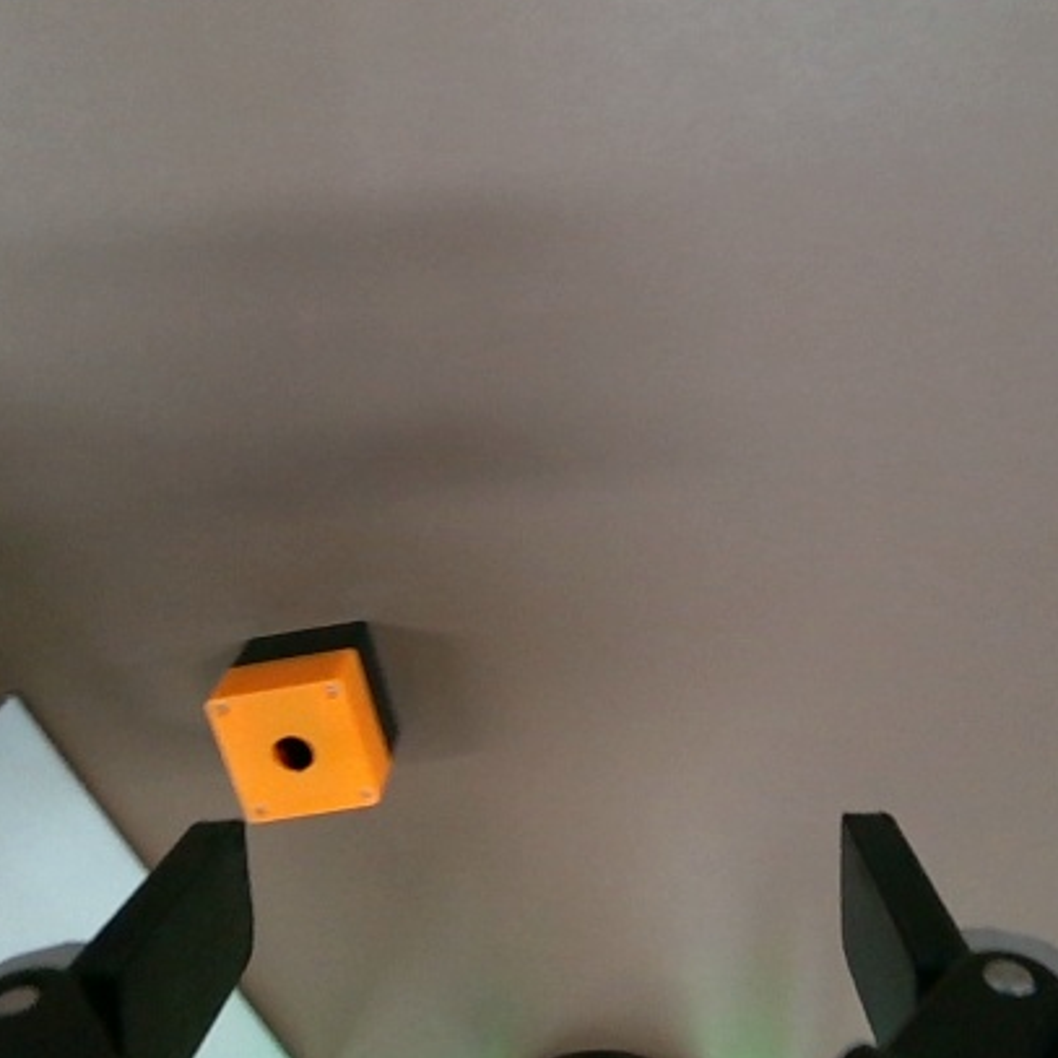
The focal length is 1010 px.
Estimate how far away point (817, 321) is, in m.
0.503
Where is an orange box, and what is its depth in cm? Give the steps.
Pixel: (302, 718)
Edge pixels: (286, 636), (318, 812)
Size in the image = √((318 - 286)² + (812 - 636)²) = 179 px
Actual size ≈ 9.6 cm
Distance = focal length · actual size / size in the image = 1010 · 9.6 / 179 = 54.2 cm
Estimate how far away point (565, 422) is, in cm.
52.1
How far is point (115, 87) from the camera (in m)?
0.464
